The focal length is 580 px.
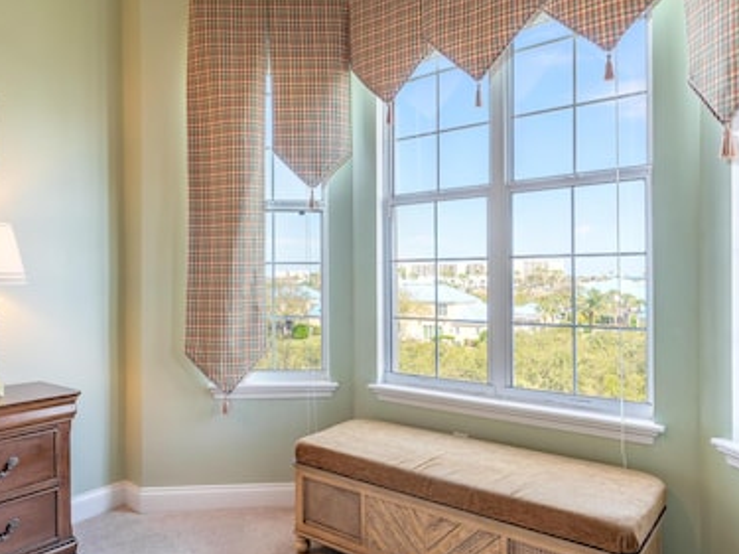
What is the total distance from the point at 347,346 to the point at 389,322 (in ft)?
0.88

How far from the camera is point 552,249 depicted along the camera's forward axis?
263 cm

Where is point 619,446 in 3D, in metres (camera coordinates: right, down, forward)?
(0.99, 0.68, 2.39)

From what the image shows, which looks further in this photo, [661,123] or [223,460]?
[223,460]

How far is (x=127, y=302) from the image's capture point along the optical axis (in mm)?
3077

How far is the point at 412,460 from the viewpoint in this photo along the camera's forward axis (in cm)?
234

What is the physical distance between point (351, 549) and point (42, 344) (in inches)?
69.8

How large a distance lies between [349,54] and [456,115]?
672 millimetres

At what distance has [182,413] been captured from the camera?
9.96 feet

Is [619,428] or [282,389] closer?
[619,428]

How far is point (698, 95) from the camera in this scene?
2.07 meters

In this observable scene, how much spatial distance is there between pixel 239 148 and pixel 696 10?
2.02m

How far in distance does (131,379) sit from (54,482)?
31.4 inches

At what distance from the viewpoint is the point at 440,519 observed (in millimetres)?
2180

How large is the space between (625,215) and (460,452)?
119 centimetres

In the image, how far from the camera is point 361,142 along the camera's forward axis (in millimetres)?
3140

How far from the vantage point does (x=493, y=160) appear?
2779mm

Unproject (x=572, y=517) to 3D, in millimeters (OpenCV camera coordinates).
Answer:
(640, 768, 1904)

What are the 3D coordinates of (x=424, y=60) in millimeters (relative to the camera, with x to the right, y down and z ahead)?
(266, -1086, 2913)

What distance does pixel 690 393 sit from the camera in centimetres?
228

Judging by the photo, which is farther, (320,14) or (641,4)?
(320,14)
